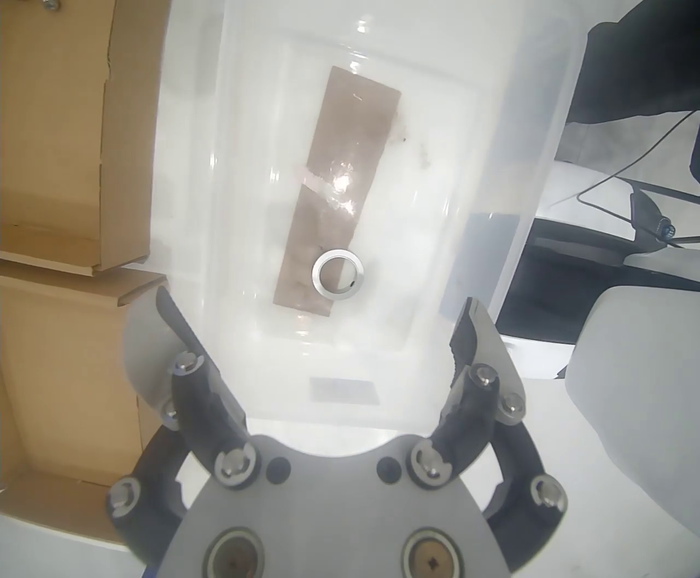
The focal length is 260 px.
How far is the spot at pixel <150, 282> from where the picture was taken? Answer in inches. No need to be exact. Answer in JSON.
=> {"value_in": 9}
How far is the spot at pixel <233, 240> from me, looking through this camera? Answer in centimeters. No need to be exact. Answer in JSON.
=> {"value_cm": 24}
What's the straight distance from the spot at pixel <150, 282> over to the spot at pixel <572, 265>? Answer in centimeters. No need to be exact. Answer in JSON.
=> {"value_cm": 85}
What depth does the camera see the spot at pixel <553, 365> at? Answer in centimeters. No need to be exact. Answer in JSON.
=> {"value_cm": 73}
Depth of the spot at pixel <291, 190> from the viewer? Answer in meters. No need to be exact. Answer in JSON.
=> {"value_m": 0.23}
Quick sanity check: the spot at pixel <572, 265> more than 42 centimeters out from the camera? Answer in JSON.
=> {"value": true}
